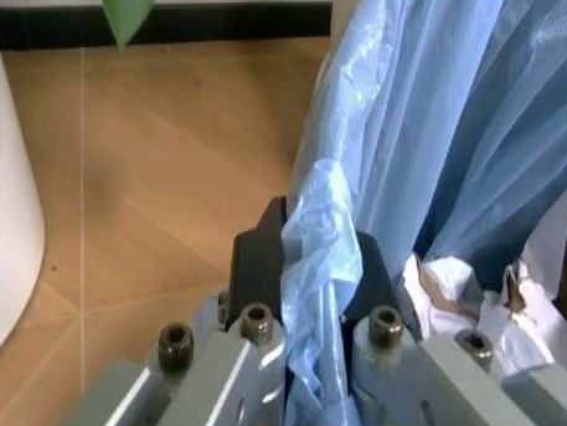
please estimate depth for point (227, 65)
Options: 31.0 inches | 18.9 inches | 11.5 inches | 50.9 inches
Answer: 31.0 inches
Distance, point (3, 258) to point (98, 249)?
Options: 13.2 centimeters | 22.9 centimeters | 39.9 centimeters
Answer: 13.2 centimeters
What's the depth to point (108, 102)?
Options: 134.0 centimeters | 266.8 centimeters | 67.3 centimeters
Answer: 67.3 centimeters
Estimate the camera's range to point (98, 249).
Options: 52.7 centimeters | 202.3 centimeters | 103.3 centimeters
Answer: 52.7 centimeters
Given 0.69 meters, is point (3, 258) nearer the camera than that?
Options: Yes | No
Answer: Yes
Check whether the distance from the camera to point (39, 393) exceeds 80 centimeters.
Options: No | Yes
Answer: No
